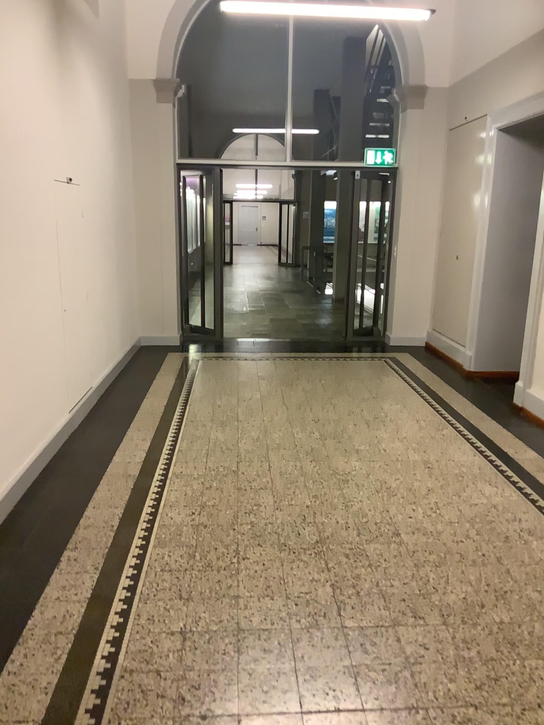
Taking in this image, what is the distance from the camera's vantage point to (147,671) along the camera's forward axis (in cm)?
205

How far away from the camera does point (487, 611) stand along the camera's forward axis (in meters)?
2.40

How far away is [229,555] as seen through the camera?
2760mm

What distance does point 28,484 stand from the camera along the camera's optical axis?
339 centimetres

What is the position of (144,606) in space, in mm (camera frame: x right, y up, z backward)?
(-502, -1000, -2389)

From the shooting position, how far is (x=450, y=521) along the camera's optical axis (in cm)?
312

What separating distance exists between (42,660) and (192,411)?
2770 millimetres

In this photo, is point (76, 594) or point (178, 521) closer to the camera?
point (76, 594)

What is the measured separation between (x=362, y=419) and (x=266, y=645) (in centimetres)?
266

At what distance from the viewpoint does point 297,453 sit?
397cm

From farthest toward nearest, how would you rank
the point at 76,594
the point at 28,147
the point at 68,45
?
1. the point at 68,45
2. the point at 28,147
3. the point at 76,594

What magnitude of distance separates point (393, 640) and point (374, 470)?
1556mm

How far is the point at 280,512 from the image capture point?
3168mm

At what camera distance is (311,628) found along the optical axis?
7.46 feet

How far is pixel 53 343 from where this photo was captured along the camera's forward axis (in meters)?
3.87

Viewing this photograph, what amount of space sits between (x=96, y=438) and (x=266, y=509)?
5.04ft

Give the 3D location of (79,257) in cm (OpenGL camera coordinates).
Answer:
(-143, 72, -450)

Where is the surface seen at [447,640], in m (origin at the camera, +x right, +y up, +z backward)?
(0.66, -1.06, -2.23)

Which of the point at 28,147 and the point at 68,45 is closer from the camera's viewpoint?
the point at 28,147

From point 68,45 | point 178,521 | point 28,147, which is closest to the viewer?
point 178,521

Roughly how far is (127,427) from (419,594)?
8.38ft

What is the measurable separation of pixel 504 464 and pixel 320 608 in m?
2.01
